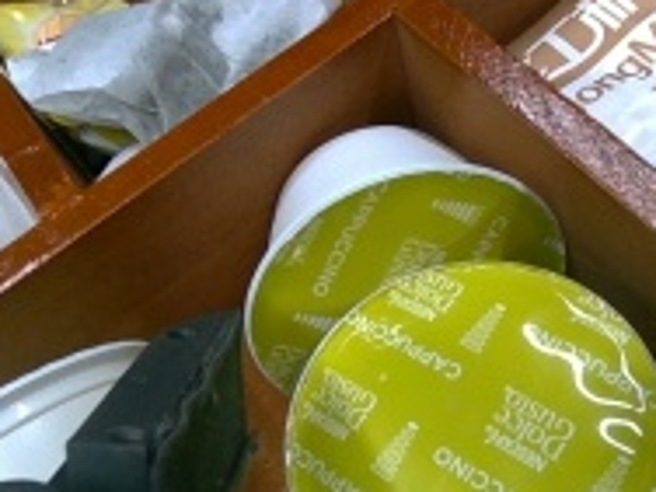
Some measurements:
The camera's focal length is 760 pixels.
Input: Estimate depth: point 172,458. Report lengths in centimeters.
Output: 6.9
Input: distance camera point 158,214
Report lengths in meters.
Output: 0.124
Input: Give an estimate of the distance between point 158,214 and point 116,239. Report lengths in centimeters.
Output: 0.8
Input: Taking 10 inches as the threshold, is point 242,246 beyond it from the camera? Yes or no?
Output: No.
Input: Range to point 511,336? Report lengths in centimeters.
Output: 10.1
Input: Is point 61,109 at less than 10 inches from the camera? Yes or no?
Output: Yes.
